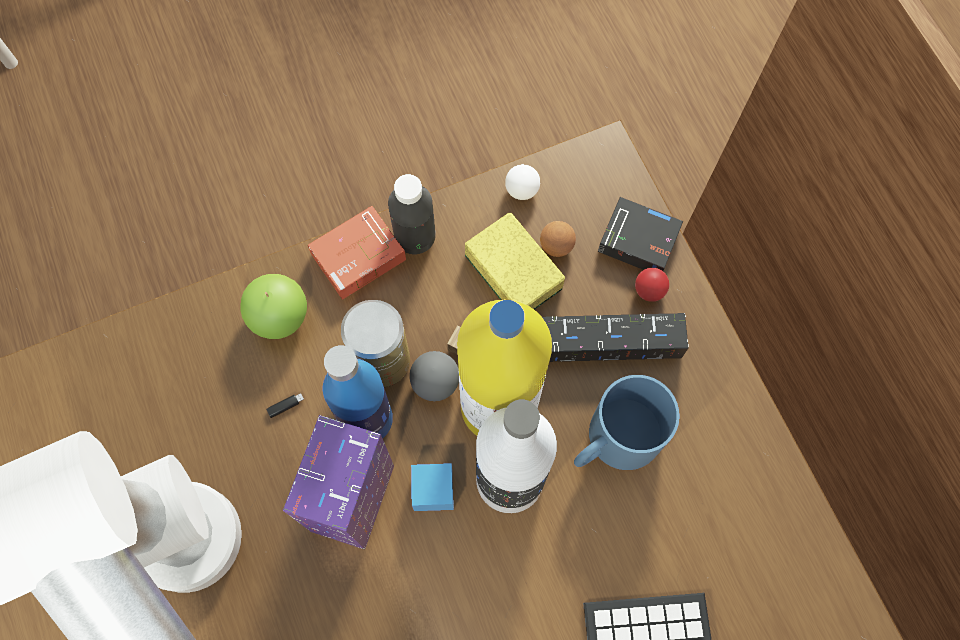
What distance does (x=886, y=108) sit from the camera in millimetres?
1091

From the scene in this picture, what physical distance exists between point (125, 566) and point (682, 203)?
152.5 centimetres

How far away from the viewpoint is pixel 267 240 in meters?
1.963

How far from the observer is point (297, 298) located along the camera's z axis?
1.106 m

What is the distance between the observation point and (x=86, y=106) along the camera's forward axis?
206.1 centimetres

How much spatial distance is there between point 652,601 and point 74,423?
0.677 meters

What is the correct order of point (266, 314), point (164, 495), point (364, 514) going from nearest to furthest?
1. point (164, 495)
2. point (364, 514)
3. point (266, 314)

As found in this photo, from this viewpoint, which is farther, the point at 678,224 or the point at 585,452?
the point at 678,224

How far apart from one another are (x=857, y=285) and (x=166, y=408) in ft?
2.928

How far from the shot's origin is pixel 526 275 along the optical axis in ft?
3.734

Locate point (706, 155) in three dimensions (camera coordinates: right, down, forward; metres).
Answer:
(0.471, -0.342, 2.029)

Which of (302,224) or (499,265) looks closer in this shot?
(499,265)

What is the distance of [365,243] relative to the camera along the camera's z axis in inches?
45.57

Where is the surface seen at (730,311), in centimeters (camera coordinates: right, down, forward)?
(44.9, -1.5, 175.0)

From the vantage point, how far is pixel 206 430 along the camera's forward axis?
1113 millimetres

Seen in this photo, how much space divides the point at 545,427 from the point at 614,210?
1.215ft

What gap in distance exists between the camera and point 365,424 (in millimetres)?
1020
